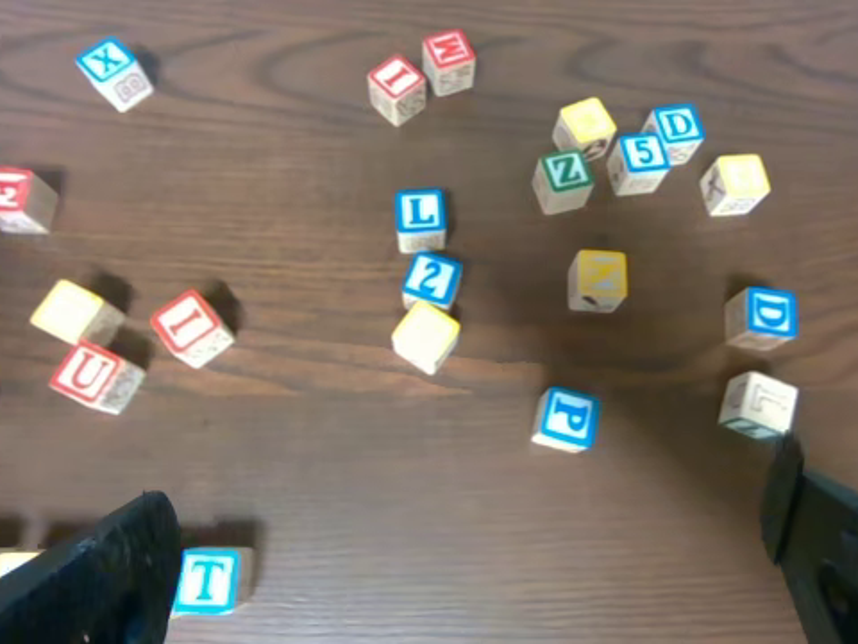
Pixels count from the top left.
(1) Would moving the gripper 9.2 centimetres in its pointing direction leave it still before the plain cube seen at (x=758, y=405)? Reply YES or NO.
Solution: YES
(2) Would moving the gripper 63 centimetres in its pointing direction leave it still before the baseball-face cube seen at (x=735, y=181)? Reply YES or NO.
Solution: NO
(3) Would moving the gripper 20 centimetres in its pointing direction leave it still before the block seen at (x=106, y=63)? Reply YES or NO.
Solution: YES
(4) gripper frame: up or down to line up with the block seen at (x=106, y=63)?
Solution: up
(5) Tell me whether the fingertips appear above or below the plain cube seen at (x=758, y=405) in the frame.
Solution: below
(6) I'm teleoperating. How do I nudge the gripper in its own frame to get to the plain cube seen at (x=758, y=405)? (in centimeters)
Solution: 17.4 to the right, then 11.6 down, then 21.9 forward
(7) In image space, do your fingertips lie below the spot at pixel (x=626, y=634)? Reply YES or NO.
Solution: NO
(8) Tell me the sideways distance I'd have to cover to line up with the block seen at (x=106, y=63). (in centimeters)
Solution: 24.6 to the left
